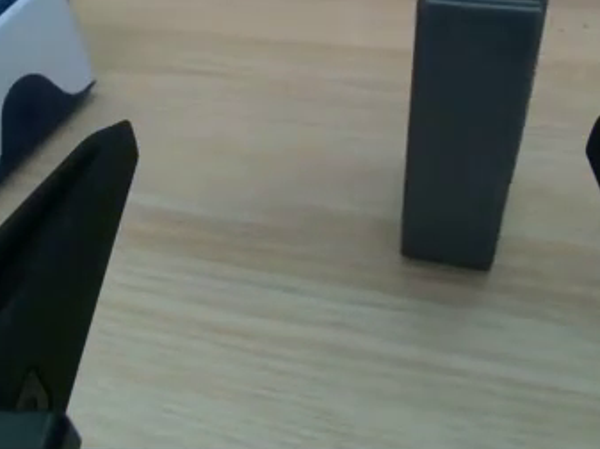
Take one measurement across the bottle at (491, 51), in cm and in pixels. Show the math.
Actual span: about 3.4 cm
Edge pixels: (415, 39), (536, 58)
Span in the image = sqrt((536 - 415)^2 + (58 - 39)^2) = 122 px
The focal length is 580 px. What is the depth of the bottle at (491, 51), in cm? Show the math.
Distance from the camera = focal length * actual span / span in the image = 580 * 3.4 / 122 = 16.2 cm
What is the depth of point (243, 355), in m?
0.189
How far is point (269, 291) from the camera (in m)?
0.208
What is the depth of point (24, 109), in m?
0.269
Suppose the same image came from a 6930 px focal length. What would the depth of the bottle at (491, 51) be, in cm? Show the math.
Distance from the camera = focal length * actual span / span in the image = 6930 * 3.4 / 122 = 193.1 cm
